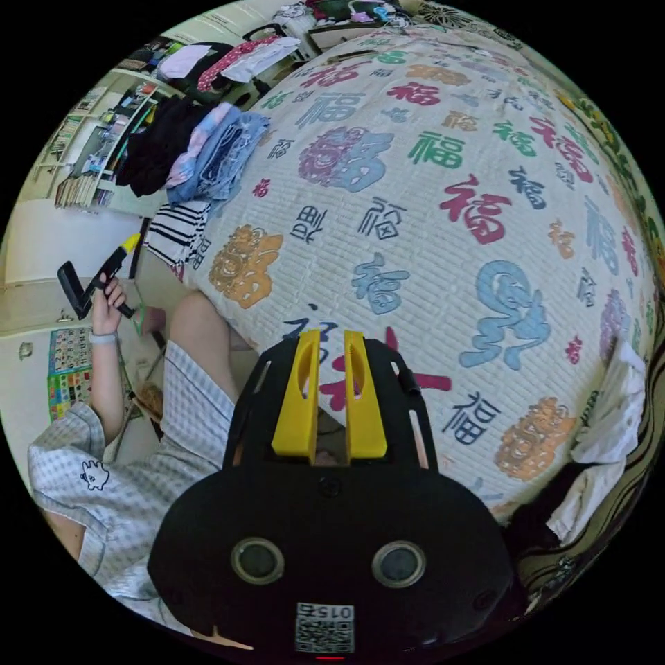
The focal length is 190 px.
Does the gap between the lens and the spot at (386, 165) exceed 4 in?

yes

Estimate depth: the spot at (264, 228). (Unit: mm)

282 mm

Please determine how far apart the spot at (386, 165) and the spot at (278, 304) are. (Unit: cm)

26.0 cm

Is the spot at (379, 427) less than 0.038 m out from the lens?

no

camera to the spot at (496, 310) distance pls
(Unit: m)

0.182 m

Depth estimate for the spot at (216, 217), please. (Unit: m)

0.323 m

